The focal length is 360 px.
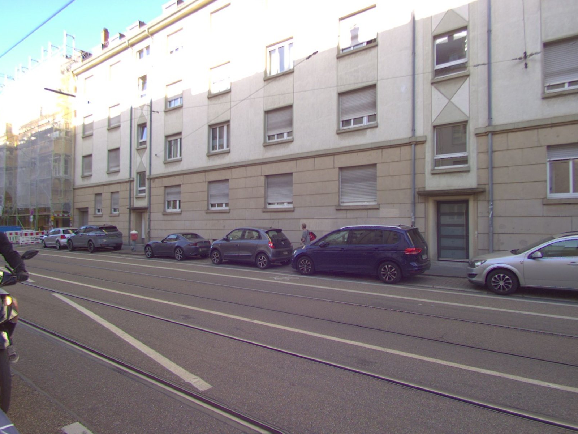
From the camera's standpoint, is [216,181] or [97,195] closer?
[216,181]

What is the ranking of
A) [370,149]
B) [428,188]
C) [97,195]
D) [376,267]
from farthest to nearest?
[97,195] → [370,149] → [428,188] → [376,267]

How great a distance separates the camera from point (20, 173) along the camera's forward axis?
3228 cm

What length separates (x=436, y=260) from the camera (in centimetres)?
1368

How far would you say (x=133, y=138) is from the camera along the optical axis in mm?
25018

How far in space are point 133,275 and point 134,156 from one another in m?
16.6

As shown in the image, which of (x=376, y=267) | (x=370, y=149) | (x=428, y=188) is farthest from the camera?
(x=370, y=149)

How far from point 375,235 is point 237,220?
971 centimetres

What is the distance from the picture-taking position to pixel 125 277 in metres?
10.3

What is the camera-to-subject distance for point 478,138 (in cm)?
1293

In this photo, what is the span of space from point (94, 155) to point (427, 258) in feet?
88.5

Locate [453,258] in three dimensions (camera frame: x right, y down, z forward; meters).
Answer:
(6.02, 1.48, 13.74)

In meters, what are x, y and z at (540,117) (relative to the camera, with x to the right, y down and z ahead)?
(7.93, -3.07, 12.03)

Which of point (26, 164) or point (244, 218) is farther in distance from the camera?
point (26, 164)

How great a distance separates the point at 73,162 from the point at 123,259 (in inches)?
698

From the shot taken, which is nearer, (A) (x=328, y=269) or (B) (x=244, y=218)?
(A) (x=328, y=269)

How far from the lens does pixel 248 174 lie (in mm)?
18735

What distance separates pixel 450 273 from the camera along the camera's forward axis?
11.8 meters

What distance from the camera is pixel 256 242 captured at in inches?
536

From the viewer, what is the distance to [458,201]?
44.8 ft

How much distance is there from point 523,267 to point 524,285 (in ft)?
1.50

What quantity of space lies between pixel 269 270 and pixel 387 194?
5569 millimetres

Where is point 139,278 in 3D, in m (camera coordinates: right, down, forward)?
(-4.31, 1.72, 10.10)
